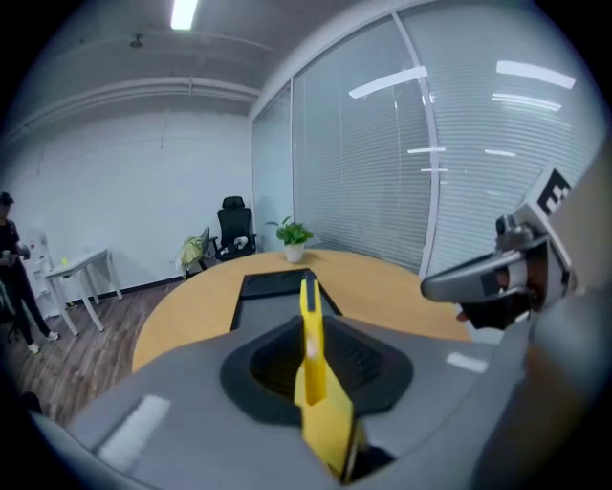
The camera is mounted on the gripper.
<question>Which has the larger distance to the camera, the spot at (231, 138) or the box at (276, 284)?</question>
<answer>The spot at (231, 138)</answer>
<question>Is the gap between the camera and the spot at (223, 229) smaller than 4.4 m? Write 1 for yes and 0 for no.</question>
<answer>1</answer>
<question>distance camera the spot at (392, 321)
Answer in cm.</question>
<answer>31.3 cm</answer>
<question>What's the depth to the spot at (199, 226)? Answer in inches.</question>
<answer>74.2 in</answer>
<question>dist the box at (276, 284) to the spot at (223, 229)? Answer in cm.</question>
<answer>204.7 cm</answer>
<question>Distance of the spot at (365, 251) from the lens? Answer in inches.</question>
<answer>33.6 in</answer>
